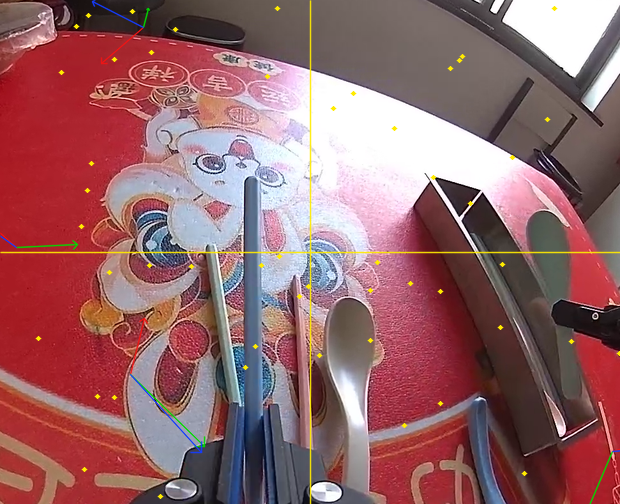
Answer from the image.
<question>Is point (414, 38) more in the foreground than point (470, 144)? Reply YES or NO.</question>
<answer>NO</answer>
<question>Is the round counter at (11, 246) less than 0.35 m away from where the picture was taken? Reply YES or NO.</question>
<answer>YES</answer>
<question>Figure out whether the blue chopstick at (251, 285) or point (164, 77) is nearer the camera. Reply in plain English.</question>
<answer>the blue chopstick at (251, 285)</answer>
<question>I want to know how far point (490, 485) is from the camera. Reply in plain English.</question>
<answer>About 0.215 m.</answer>
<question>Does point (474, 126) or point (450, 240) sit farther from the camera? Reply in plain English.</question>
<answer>Point (474, 126) lies farther out.</answer>
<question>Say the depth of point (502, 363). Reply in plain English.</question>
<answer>Around 0.288 m.</answer>
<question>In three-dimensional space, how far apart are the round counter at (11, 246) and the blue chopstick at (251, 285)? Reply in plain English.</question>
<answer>My estimate is 0.183 m.</answer>
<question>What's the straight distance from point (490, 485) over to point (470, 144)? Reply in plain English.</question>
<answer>approx 0.575 m</answer>
